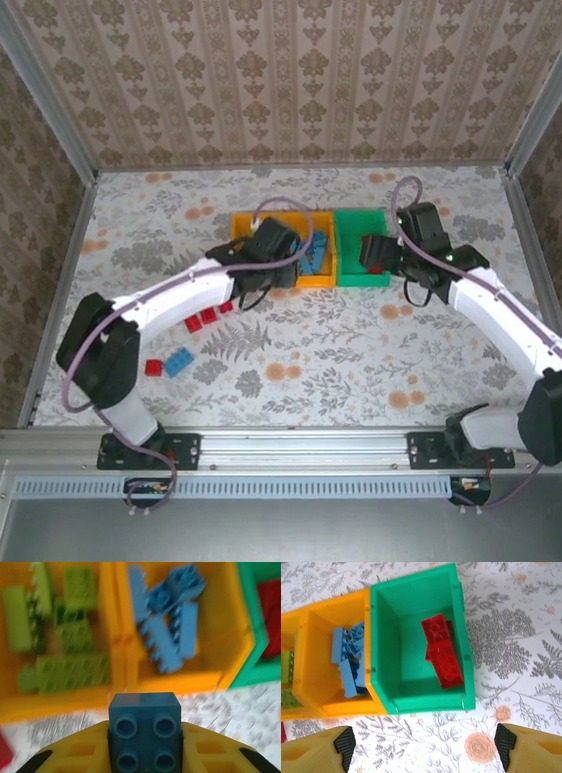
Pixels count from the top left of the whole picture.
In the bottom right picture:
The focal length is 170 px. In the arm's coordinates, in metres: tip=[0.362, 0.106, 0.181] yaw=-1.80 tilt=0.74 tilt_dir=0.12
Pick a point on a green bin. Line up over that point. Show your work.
Green bin: pixel (382, 649)
Going straight down, the gripper lands at: (458, 718)
Offset right in the image ≈ -0.086 m
Offset up in the image ≈ 0.091 m
Image right, in the arm's axes = (cos(yaw), sin(yaw)) = (cos(-1.80), sin(-1.80)) = (-0.227, -0.974)
Image up, in the arm's axes = (-sin(yaw), cos(yaw)) = (0.974, -0.227)
Move = offset right · image right + offset up · image up = -0.086 · (-0.227, -0.974) + 0.091 · (0.974, -0.227) = (0.108, 0.063) m
New position = tip + move = (0.362, 0.106) + (0.108, 0.063) = (0.470, 0.169) m
Length of the move = √(0.108² + 0.063²) = 0.125 m
Already lined up (within 0.02 m)? 0.125 ≥ 0.02, so no
